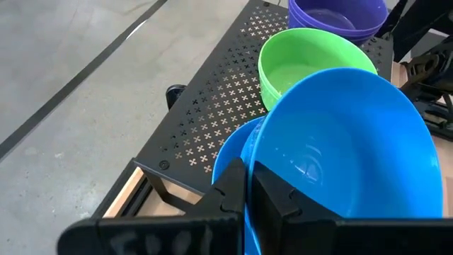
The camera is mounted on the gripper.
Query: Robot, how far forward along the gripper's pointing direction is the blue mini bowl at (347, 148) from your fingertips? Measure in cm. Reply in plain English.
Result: 5.2 cm along the approach axis.
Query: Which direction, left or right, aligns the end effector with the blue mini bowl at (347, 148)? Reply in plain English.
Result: My answer: right.
